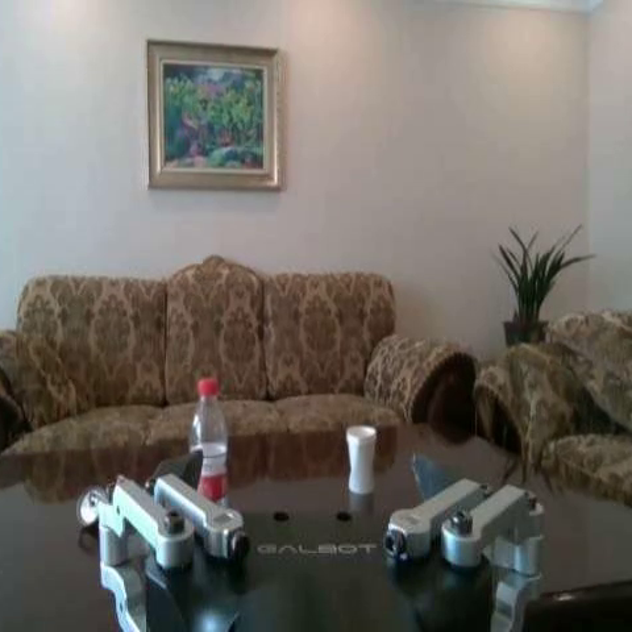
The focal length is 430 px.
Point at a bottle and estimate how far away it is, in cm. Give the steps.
Pixel: (207, 435)
Opposite edges: (190, 439), (227, 439)
Size in the image = 227 - 190 = 37 px
Real size ≈ 6.2 cm
Depth = focal length * real size / size in the image = 430 * 6.2 / 37 = 72.1 cm
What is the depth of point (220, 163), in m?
2.61
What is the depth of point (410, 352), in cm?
198.4
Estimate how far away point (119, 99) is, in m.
2.52
